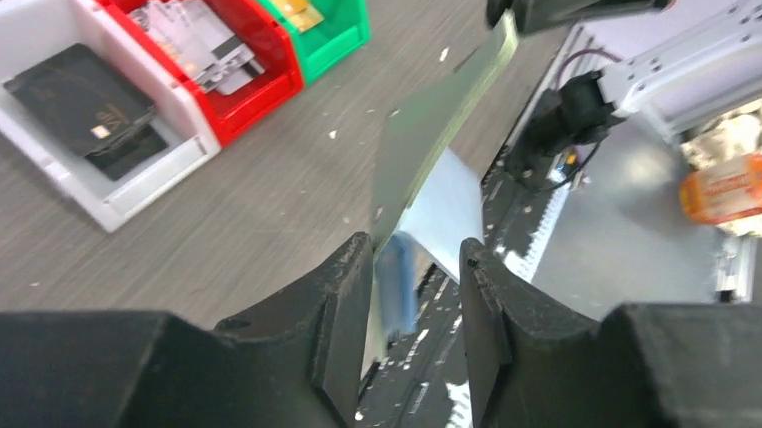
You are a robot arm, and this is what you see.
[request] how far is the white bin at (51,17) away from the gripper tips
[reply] 41.4 centimetres
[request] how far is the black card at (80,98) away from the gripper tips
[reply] 39.3 centimetres
